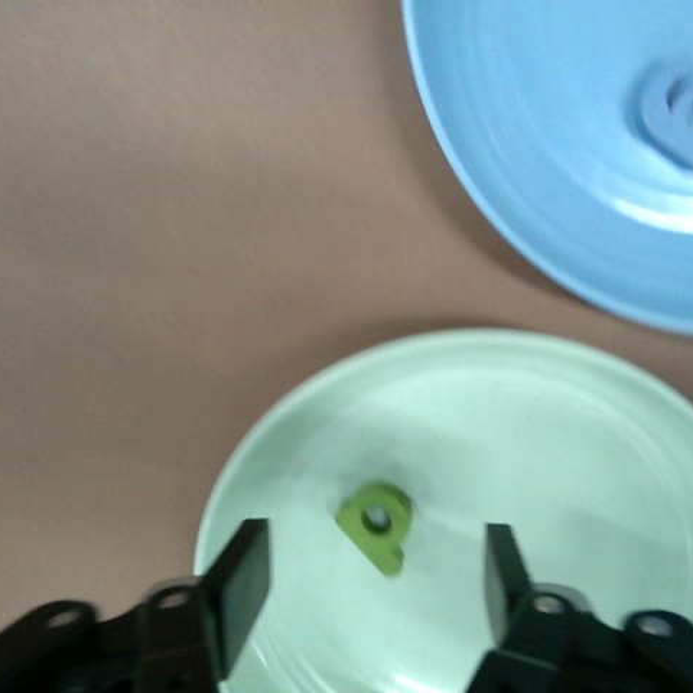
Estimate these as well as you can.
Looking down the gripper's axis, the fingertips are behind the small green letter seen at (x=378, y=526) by 36 millimeters.
